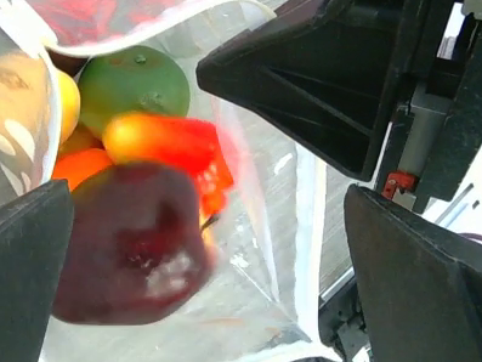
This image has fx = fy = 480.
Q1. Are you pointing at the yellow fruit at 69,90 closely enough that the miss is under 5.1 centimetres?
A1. no

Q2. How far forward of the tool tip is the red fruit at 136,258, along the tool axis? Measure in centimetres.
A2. 0.8 centimetres

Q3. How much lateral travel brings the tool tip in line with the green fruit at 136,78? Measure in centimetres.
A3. left by 4.8 centimetres

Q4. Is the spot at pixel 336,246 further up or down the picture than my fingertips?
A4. down

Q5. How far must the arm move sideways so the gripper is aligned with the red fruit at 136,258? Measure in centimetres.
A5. left by 3.1 centimetres

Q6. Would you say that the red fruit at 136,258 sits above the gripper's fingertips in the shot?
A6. no

